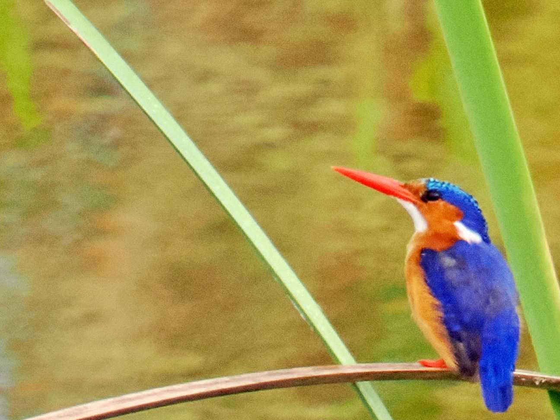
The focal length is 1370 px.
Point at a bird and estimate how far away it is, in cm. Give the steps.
Location: (456, 283)
Opposite edges: (412, 180), (508, 407)
Span in the image = sqrt((508 - 412)**2 + (407 - 180)**2) = 246 px
Real span ~ 9.0 cm
Depth = focal length * real span / span in the image = 1370 * 9.0 / 246 = 50.1 cm
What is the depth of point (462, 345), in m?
0.483
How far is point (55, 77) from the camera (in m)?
0.724
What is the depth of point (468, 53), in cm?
34.3
